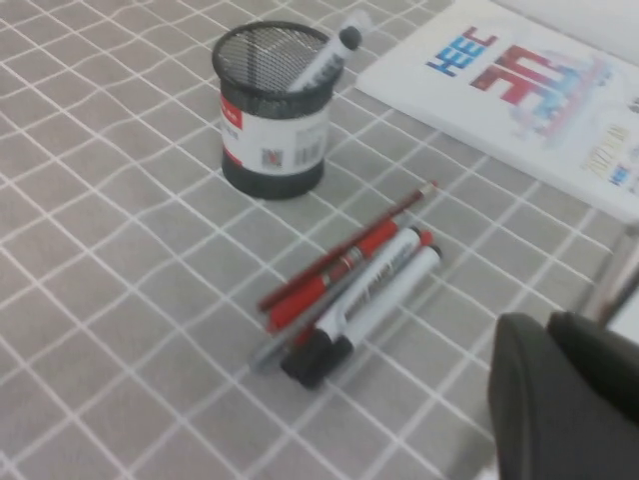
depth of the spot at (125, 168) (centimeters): 48.6
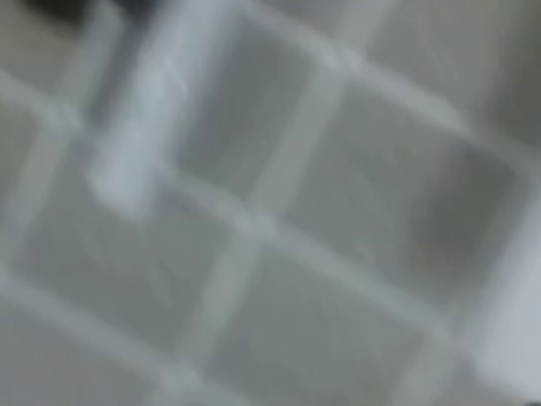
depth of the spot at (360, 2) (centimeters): 25.2
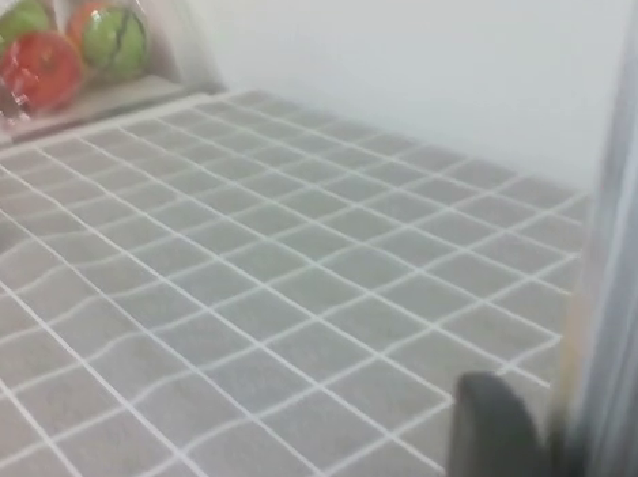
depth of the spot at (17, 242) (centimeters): 58.6
